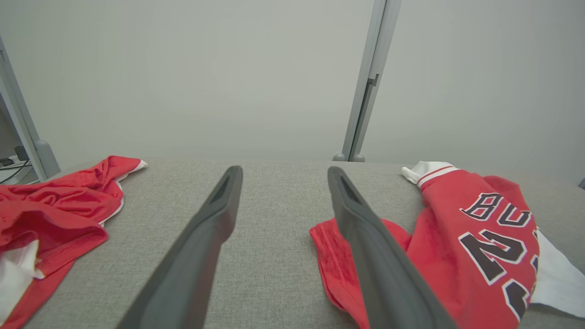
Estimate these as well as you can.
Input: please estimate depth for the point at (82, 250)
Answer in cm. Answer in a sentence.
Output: It's about 21.4 centimetres away.
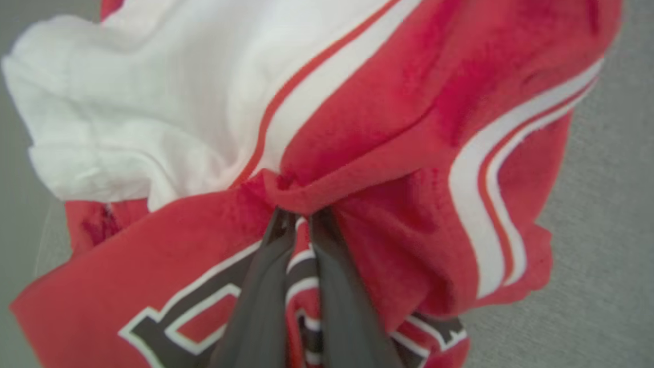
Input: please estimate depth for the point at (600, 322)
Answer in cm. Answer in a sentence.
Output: It's about 13.4 centimetres away.
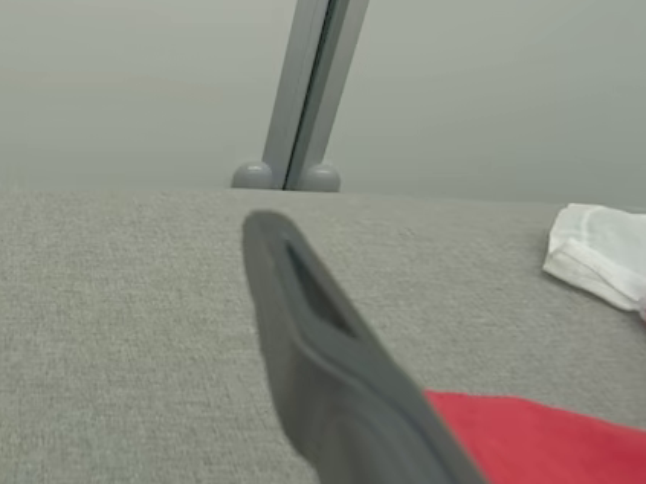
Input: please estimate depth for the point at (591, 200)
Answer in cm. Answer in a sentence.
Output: It's about 88.6 centimetres away.
